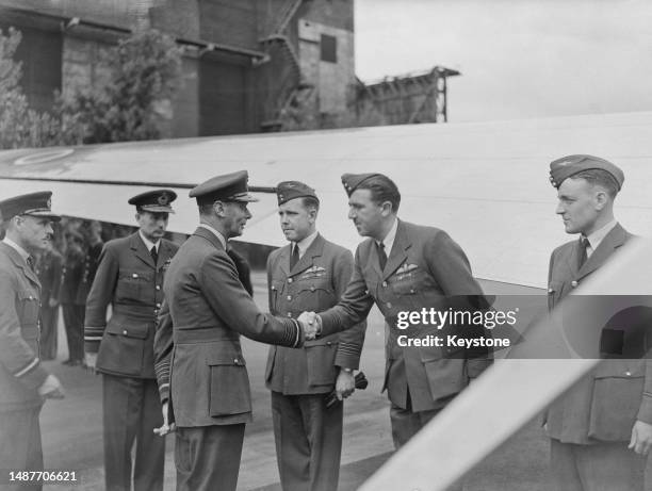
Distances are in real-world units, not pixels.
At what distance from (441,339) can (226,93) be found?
293 cm

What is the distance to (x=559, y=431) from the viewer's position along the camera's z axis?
2.06m

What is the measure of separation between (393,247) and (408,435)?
0.72m

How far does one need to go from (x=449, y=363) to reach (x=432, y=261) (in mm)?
373

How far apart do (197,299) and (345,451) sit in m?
1.85

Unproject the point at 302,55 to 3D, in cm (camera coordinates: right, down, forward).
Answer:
(-14, -112, 371)

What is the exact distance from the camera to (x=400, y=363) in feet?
7.88

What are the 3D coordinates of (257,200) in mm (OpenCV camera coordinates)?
(-262, -171, 2391)

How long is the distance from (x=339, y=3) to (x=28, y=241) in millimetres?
1725

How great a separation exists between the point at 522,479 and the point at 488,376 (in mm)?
2687

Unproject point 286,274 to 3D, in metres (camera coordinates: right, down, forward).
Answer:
(-0.18, 0.13, 2.88)

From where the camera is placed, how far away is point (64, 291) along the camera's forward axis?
20.8 feet

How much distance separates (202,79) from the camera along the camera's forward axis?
445 centimetres

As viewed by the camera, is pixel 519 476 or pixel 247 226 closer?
pixel 247 226

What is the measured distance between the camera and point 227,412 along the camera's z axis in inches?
89.1

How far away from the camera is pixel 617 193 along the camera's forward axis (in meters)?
2.03

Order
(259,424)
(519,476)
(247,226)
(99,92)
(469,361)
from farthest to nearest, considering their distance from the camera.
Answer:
(99,92)
(259,424)
(519,476)
(247,226)
(469,361)

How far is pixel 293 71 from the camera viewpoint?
12.0ft

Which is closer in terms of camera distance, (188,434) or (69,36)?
(188,434)

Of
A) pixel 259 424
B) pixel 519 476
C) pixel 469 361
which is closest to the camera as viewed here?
pixel 469 361

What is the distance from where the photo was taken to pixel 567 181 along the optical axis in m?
2.07

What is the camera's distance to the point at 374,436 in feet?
12.8

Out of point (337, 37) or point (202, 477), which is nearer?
point (202, 477)
